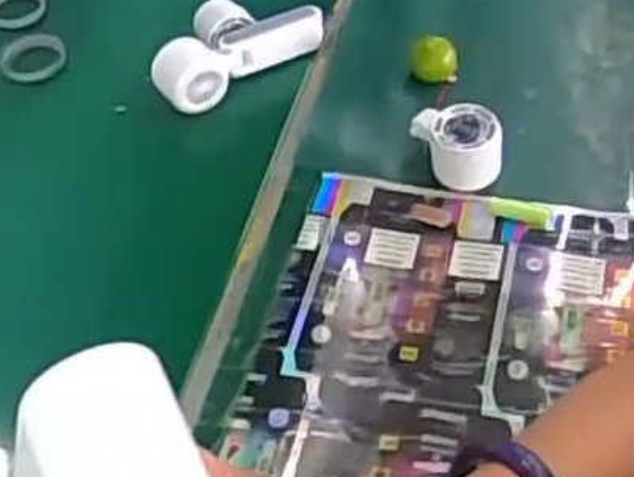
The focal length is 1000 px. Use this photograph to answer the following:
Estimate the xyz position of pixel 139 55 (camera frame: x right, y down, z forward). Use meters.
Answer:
(-0.187, -0.193, 1.060)

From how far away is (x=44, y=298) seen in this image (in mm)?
1074

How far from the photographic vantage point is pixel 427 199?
81.9cm

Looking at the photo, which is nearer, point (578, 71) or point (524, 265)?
point (524, 265)

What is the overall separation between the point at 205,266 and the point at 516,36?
0.408 m

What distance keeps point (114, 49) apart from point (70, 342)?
31.1 cm

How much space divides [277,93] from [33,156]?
253 millimetres

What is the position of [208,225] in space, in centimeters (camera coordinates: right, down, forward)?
(-11.3, -1.4, 106.9)

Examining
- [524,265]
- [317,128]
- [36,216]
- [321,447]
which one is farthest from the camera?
[36,216]

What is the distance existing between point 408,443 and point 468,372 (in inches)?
2.70

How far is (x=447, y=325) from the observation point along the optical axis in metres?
0.752

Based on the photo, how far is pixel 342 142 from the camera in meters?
0.882

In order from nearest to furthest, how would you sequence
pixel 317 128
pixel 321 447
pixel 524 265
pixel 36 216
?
pixel 321 447, pixel 524 265, pixel 317 128, pixel 36 216

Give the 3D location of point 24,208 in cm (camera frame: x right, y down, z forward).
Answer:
(-29.5, -3.2, 104.0)

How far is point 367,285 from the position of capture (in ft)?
2.552

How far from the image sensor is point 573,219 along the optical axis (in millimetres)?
793

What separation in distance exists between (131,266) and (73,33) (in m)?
0.251

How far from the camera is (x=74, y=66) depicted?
102.2cm

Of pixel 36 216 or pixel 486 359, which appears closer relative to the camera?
pixel 486 359

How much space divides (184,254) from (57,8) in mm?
290

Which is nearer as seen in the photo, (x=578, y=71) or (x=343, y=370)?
(x=343, y=370)

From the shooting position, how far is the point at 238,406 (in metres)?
0.722

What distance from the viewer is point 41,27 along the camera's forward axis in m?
1.037
